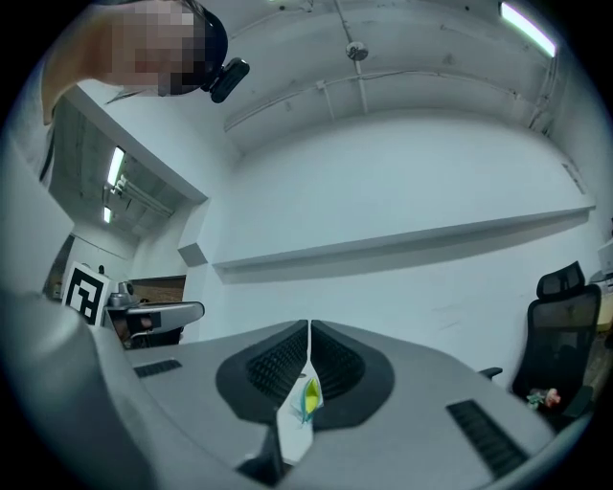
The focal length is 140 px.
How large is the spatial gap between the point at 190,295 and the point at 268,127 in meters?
2.116

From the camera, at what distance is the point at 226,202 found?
139.3cm

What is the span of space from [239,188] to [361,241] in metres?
1.380

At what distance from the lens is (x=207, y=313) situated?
0.994 metres

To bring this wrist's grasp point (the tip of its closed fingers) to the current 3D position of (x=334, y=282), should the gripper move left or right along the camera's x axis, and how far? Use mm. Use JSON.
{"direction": "right", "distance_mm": 169}

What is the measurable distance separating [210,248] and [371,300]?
52.36 inches

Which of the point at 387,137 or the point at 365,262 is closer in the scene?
the point at 365,262

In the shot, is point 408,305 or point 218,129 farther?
point 218,129

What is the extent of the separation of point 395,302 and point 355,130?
1.550 m

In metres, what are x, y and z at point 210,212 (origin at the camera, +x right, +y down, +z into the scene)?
(-0.935, -0.338, 1.199)

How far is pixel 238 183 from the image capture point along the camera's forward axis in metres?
1.488

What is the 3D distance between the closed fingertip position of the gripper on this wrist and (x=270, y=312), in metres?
0.971

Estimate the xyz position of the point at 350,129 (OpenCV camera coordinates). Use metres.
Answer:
(0.423, -1.218, 1.204)

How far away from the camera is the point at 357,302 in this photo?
2.586 ft

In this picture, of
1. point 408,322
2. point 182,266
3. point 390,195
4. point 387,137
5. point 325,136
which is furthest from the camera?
point 182,266

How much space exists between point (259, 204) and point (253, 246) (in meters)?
0.400

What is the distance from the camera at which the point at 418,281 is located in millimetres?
704

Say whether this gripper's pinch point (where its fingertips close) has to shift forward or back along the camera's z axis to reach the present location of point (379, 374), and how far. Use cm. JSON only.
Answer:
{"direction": "back", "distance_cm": 6.5}

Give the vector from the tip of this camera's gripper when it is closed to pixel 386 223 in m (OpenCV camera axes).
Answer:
(0.434, -0.191, 0.625)

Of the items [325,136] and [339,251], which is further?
[325,136]

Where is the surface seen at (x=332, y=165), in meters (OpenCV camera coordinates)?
(0.193, -0.668, 1.055)

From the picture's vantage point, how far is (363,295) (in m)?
0.792

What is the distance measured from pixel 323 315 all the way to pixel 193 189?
5.317ft

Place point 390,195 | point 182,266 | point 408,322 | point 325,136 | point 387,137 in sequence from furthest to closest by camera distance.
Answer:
point 182,266, point 325,136, point 387,137, point 390,195, point 408,322

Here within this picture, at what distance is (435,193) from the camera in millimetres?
681

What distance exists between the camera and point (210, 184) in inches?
51.55

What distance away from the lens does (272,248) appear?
0.939 meters
